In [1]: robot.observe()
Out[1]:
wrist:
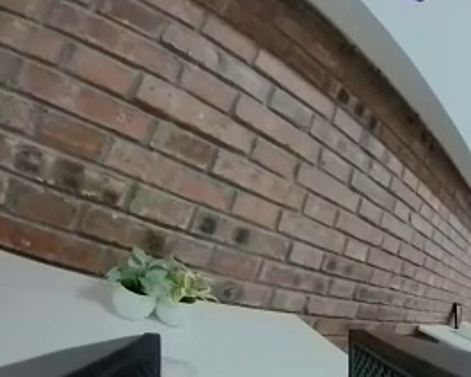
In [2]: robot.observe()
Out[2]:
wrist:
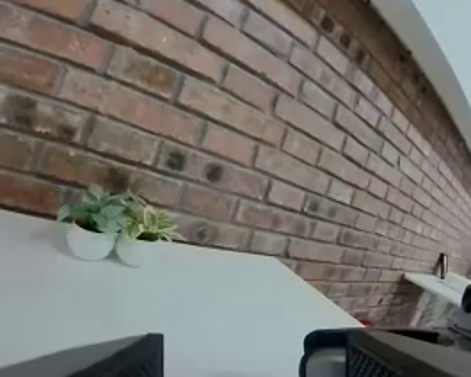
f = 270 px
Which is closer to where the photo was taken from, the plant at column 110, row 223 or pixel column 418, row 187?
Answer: plant at column 110, row 223
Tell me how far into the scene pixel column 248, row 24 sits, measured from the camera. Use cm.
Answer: 47
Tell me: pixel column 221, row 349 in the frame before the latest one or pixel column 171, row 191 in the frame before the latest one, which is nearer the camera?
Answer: pixel column 221, row 349 in the frame before the latest one
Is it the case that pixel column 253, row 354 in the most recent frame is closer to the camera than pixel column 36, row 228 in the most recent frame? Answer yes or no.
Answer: Yes.
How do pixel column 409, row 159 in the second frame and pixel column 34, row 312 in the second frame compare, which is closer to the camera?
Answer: pixel column 34, row 312 in the second frame
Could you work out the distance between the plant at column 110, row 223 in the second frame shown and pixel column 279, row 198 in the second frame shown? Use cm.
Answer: 38
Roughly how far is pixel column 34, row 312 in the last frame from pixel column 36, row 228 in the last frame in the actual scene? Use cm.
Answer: 18
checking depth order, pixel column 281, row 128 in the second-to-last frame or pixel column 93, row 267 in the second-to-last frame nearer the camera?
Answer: pixel column 93, row 267 in the second-to-last frame
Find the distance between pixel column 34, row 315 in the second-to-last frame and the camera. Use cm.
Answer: 25
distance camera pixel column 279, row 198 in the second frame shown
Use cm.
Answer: 60
